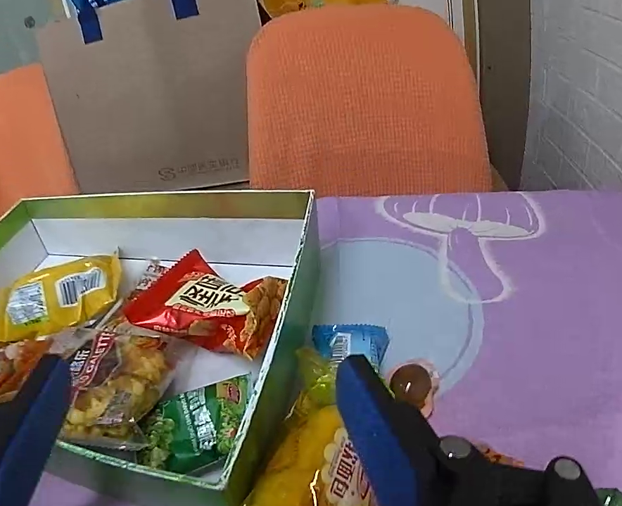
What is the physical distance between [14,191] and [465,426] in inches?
38.17

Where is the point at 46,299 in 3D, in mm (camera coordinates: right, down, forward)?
(-194, 36, 276)

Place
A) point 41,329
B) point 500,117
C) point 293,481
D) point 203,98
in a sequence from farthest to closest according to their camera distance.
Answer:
point 500,117, point 203,98, point 41,329, point 293,481

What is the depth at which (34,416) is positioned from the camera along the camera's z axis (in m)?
0.08

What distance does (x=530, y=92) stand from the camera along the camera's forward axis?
90.0 cm

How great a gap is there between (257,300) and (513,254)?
0.22 metres

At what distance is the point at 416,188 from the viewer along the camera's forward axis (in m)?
0.64

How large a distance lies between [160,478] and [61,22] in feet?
2.59

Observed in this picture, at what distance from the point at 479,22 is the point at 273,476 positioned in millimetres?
986

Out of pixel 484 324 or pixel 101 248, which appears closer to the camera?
pixel 484 324

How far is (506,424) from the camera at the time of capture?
21.7cm

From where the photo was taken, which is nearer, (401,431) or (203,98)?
(401,431)

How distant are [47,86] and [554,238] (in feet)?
2.75

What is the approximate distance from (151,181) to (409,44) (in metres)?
0.54

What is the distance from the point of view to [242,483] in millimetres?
154

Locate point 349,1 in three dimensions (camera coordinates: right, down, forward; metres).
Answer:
(0.109, -0.520, 0.804)

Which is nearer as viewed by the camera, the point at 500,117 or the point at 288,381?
the point at 288,381

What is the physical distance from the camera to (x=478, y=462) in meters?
0.08

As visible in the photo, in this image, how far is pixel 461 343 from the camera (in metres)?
0.27

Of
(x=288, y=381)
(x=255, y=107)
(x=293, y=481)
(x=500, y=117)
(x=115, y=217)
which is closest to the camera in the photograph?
(x=293, y=481)

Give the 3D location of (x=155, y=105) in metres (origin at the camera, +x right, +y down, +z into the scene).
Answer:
(-0.270, -0.269, 0.709)

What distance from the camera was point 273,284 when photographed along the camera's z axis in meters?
0.29

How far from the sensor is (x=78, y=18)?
1.987ft
